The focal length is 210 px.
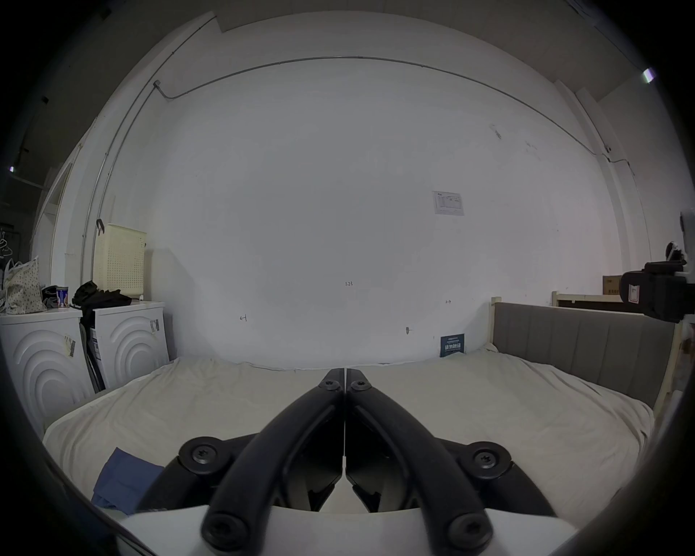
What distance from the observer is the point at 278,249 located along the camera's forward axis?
114.5cm

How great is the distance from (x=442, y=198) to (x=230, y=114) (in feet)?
5.891

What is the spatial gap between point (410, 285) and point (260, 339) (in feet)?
3.087

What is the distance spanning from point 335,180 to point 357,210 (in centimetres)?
24.0

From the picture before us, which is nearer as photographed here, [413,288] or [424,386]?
[424,386]

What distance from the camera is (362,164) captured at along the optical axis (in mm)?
1178

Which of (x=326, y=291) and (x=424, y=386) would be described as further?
(x=326, y=291)

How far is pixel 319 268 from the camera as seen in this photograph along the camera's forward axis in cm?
114.9

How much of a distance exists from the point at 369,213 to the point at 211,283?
107.2cm

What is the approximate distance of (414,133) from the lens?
120.0cm

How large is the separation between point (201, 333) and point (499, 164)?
255.7cm

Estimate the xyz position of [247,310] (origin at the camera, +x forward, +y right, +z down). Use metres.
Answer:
(1.126, -0.600, 0.184)

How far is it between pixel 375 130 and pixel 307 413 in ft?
5.187

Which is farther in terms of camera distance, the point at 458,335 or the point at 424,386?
the point at 458,335

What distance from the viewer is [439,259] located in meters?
1.174

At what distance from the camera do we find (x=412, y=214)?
1179mm

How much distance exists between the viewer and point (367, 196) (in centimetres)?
117.3

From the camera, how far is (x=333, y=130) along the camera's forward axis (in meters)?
1.179

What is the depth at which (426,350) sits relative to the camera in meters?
1.147

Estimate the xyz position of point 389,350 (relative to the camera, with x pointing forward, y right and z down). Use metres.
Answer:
(1.140, 0.241, 0.416)

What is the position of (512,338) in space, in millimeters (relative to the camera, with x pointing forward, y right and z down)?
(878, 911, 328)
